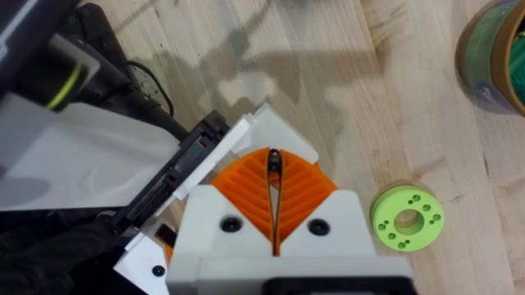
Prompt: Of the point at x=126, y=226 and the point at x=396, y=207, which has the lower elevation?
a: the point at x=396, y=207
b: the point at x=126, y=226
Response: a

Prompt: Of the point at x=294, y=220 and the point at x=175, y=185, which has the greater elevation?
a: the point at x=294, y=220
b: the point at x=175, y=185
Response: a

